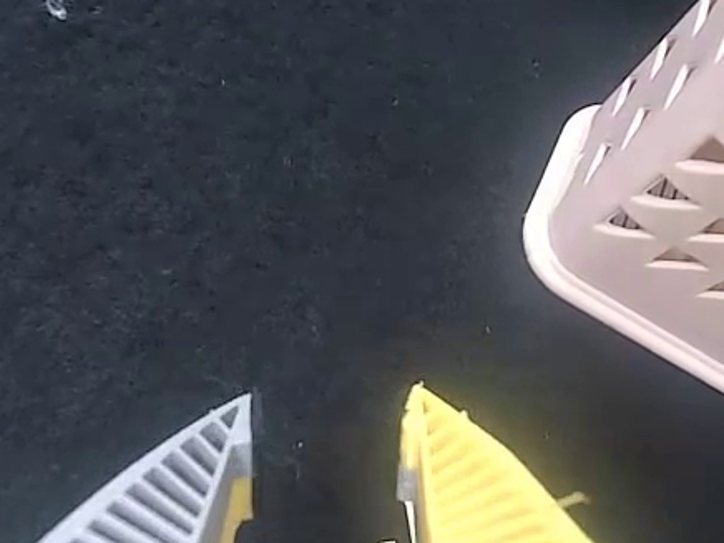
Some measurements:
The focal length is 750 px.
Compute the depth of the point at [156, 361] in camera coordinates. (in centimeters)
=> 17.4 centimeters.
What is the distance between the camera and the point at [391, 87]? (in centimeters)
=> 23.0 centimeters.
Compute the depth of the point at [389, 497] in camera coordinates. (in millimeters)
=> 177 millimeters.
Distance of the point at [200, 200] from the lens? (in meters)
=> 0.195 meters.
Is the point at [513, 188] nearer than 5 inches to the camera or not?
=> No.
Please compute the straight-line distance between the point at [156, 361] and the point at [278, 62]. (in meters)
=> 0.097 meters.
